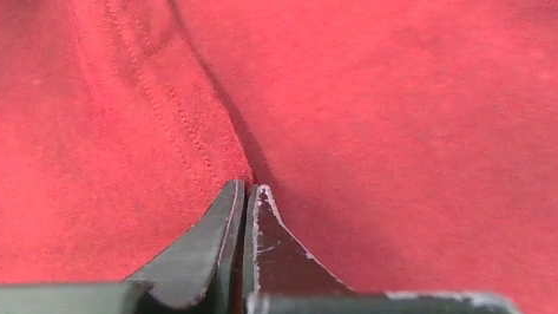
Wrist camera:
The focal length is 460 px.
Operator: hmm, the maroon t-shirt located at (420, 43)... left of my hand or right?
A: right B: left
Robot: A
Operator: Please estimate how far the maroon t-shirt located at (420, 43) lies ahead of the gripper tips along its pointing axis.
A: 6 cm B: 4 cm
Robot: B
